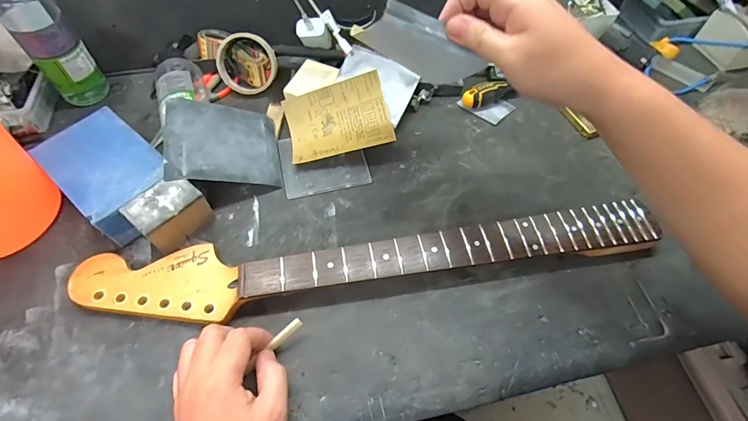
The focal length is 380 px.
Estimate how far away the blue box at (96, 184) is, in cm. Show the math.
Endpoints: (52, 136), (140, 235)
Real size ≈ 16.3 cm
Size in the image = sqrt((140 - 52)^2 + (235 - 136)^2) = 132 px
Distance from the camera = focal length * real size / size in the image = 380 * 16.3 / 132 = 46.9 cm
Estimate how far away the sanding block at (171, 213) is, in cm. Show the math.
Endpoints: (143, 235), (195, 186)
Real size ≈ 8.3 cm
Size in the image = sqrt((195 - 143)^2 + (235 - 186)^2) = 71 px
Distance from the camera = focal length * real size / size in the image = 380 * 8.3 / 71 = 44.4 cm
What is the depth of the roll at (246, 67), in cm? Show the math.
Endpoints: (215, 64), (278, 64)
Real size ≈ 9.4 cm
Size in the image = 278 - 215 = 63 px
Distance from the camera = focal length * real size / size in the image = 380 * 9.4 / 63 = 56.7 cm
